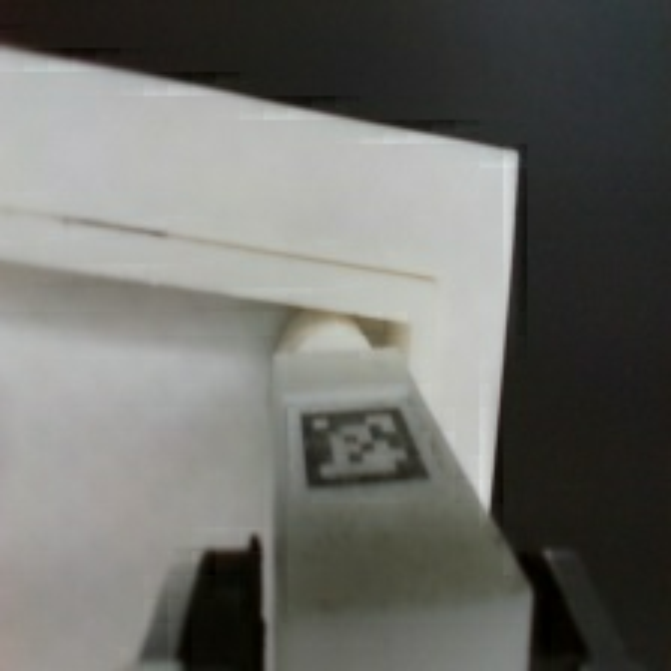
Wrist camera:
<question>How far off is the surface at <447, 190> from whoever took this picture?</question>
<answer>The surface at <447, 190> sits about 12.1 cm away.</answer>
<question>If I'm looking through this camera, how far away is the surface at <546, 432>?</question>
<answer>Around 16.5 cm.</answer>
<question>At what distance from the camera does the surface at <429, 342> appear?</question>
<answer>The surface at <429, 342> sits about 12.5 cm away.</answer>
